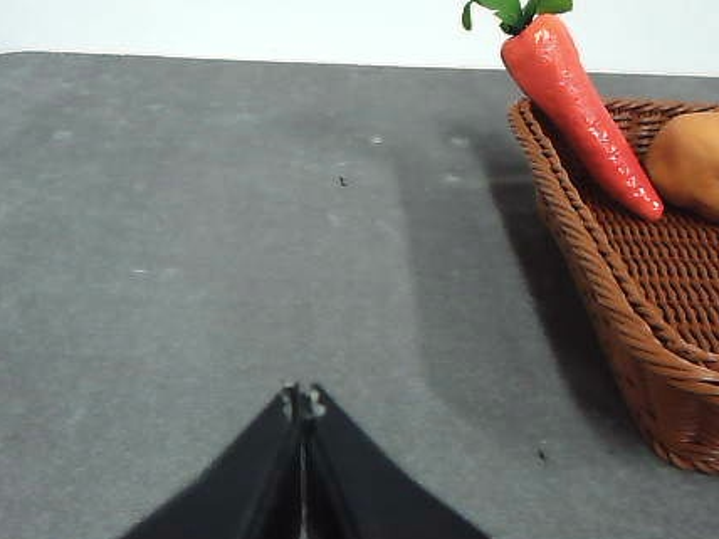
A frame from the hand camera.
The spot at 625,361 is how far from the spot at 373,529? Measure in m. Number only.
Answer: 0.25
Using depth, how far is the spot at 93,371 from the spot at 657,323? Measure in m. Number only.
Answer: 0.23
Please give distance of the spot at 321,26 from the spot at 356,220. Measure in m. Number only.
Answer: 0.34
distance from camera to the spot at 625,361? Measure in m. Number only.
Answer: 0.31
